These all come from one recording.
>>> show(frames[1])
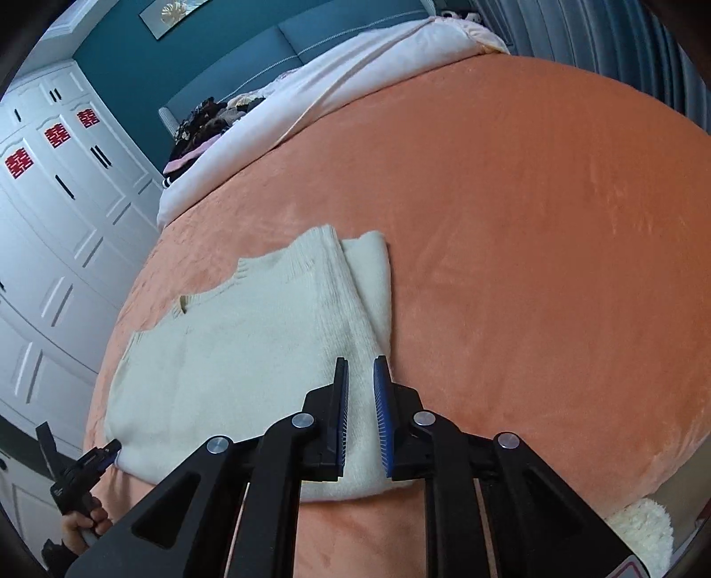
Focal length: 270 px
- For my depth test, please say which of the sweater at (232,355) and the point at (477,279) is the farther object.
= sweater at (232,355)
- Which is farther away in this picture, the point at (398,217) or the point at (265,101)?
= point at (265,101)
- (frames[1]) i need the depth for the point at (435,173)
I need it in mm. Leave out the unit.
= 293
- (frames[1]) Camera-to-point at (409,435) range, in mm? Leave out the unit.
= 76
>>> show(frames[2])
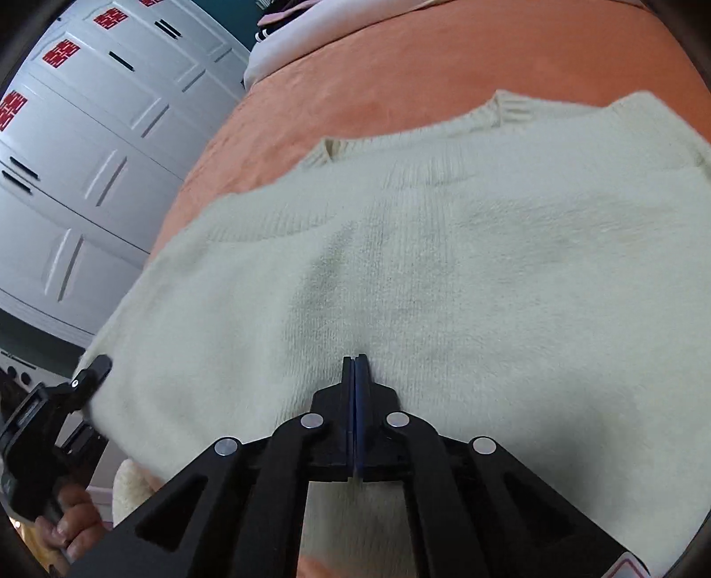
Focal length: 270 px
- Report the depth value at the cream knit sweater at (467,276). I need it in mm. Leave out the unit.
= 115
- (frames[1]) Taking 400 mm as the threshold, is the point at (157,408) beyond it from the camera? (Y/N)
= N
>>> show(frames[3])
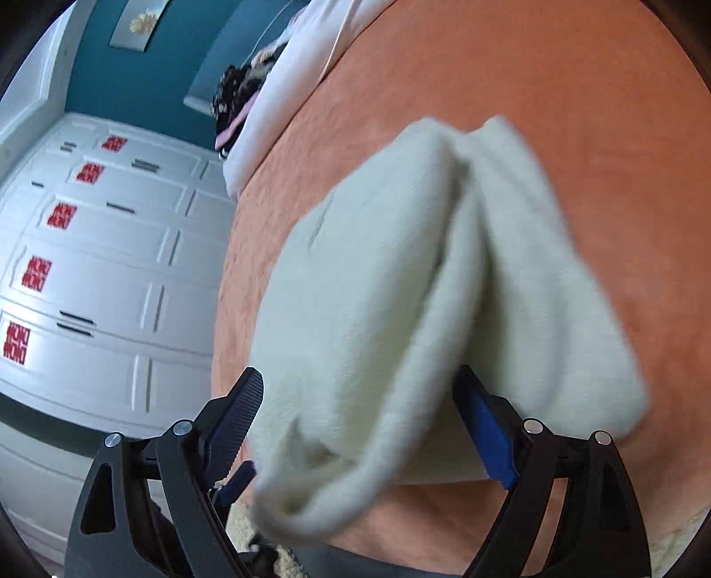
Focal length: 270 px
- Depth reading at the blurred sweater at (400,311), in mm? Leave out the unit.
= 110
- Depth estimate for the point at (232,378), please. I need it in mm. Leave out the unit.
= 526
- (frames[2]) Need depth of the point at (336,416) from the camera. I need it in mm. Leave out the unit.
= 84
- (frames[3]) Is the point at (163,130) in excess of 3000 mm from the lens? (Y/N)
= N
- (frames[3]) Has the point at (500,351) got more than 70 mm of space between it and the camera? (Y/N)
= Y
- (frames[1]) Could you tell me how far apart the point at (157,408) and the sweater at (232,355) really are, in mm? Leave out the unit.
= 142
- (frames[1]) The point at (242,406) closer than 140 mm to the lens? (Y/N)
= N
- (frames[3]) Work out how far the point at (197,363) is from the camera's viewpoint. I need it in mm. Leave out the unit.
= 1186
